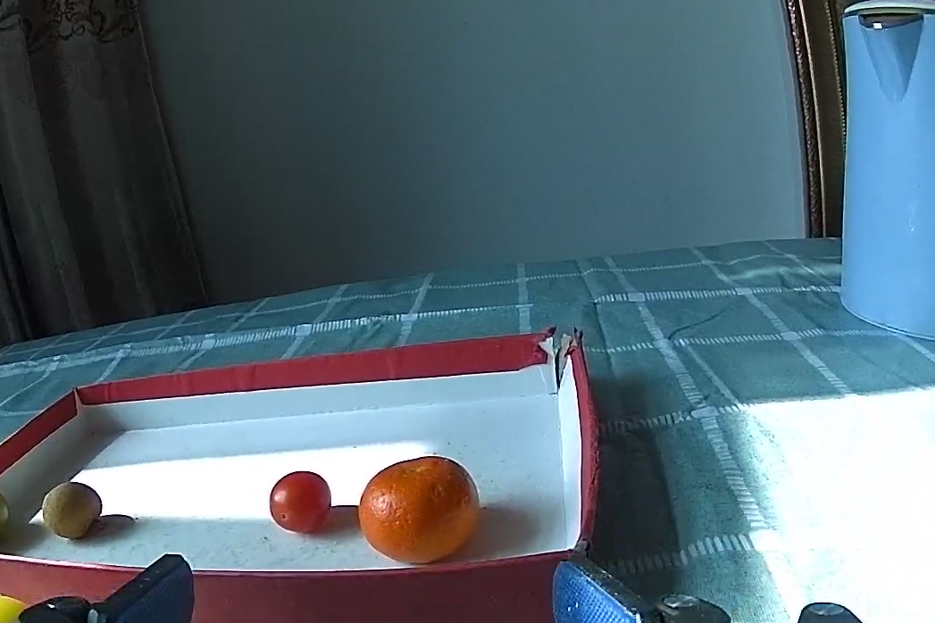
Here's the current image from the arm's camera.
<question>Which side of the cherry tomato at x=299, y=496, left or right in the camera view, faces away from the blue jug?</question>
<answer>Left</answer>
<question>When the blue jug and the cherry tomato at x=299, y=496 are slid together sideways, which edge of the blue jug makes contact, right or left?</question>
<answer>Left</answer>
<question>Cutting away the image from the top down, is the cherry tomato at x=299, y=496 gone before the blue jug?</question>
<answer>No</answer>
